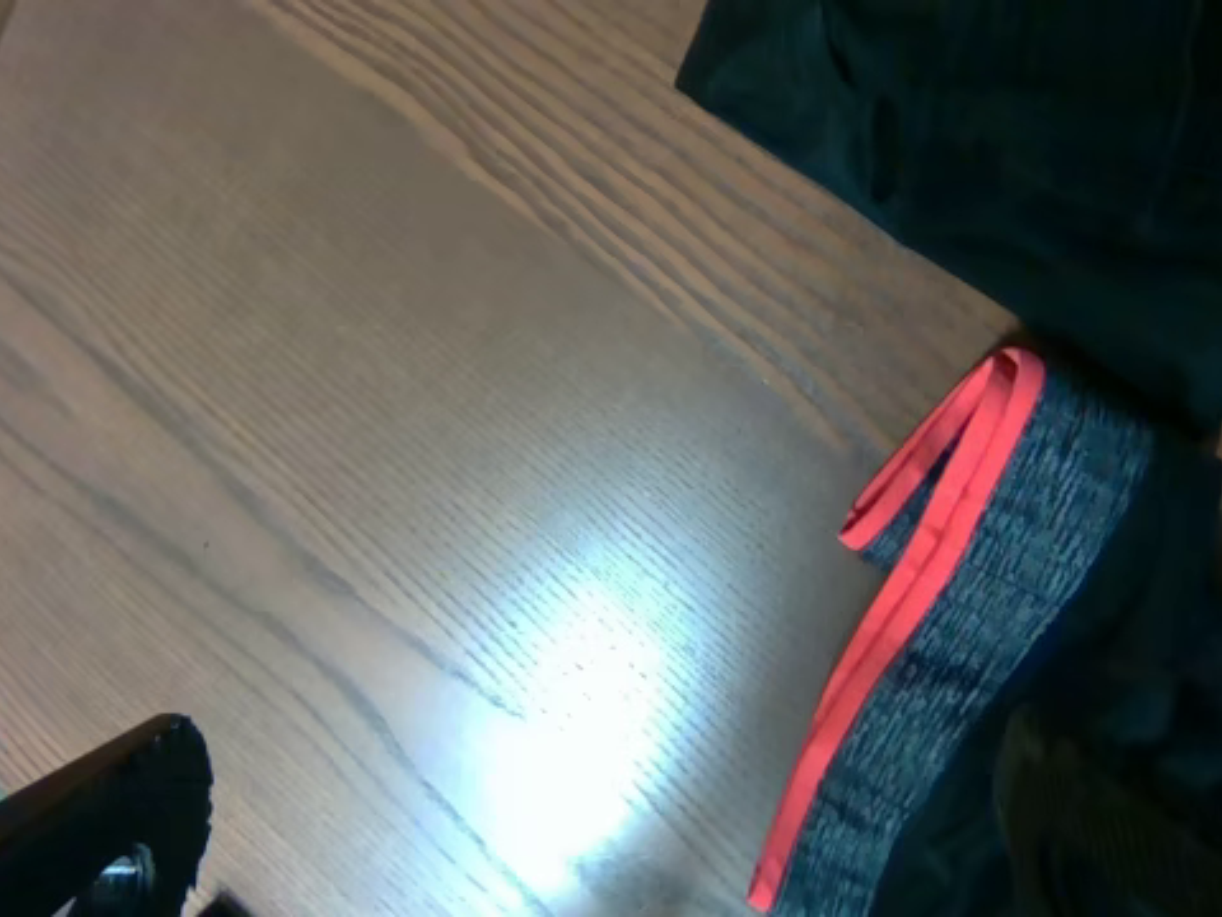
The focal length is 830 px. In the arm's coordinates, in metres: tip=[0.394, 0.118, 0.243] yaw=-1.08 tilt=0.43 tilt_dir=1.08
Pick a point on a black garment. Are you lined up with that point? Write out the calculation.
Black garment: pixel (1123, 154)
Going straight down, the gripper lands at: (737, 483)
Error right in the picture ≈ 0.107 m
Error up in the picture ≈ 0.104 m
Picture right, in the arm's axes = (cos(yaw), sin(yaw)) = (cos(-1.08), sin(-1.08)) = (0.471, -0.882)
Picture up, in the arm's axes = (-sin(yaw), cos(yaw)) = (0.882, 0.471)
Move = error right · picture right + error up · picture up = 0.107 · (0.471, -0.882) + 0.104 · (0.882, 0.471) = (0.142, -0.045) m
Target = tip + move = (0.394, 0.118) + (0.142, -0.045) = (0.536, 0.073) m
Length of the move = √(0.142² + (-0.045)²) = 0.149 m
Lined up (within 0.02 m)? 0.149 ≥ 0.02, so no
